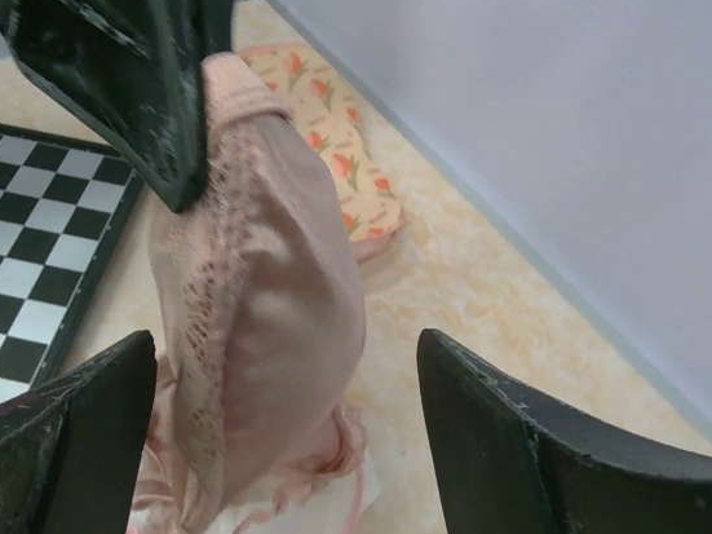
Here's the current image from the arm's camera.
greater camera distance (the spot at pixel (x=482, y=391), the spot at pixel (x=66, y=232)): the spot at pixel (x=66, y=232)
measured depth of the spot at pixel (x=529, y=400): 10.1cm
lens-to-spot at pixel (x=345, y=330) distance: 15.9cm
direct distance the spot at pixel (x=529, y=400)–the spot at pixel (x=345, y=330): 6.7cm
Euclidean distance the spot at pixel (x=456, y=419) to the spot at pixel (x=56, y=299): 43.0cm
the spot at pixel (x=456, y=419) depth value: 11.7cm
